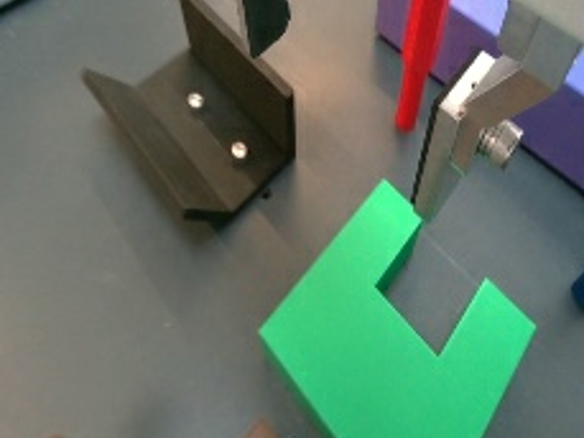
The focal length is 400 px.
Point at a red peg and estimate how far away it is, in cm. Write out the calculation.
Pixel: (422, 44)
Endpoints: (405, 37), (437, 44)
Apparent size = √((437 - 405)² + (44 - 37)²) = 33 px
Physical size ≈ 2.0 cm
Depth = focal length × physical size / apparent size = 400 × 2.0 / 33 = 24.2 cm
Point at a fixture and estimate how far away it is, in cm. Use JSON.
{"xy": [192, 120], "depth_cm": 28.8}
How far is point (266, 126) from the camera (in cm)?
27.9
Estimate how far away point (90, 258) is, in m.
0.245
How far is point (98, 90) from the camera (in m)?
0.255
